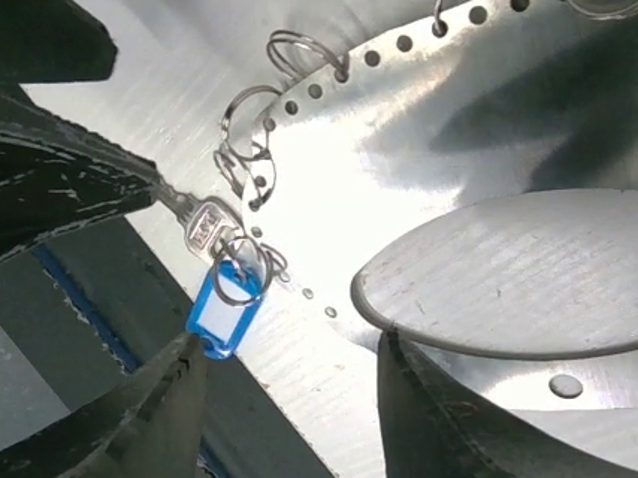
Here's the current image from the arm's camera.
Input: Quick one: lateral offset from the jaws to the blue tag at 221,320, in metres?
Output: Left: 0.026 m.
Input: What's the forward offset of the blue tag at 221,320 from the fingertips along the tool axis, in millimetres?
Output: ~58 mm.
